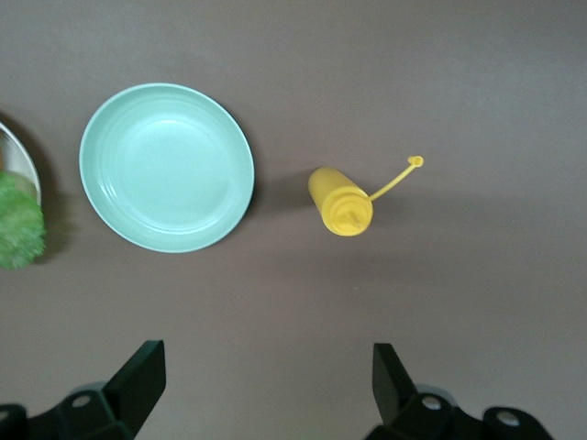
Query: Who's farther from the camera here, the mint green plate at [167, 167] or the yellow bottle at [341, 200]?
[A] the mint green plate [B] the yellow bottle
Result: A
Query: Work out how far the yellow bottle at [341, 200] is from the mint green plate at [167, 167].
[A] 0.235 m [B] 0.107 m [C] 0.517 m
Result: A
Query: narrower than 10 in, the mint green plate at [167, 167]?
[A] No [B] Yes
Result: B
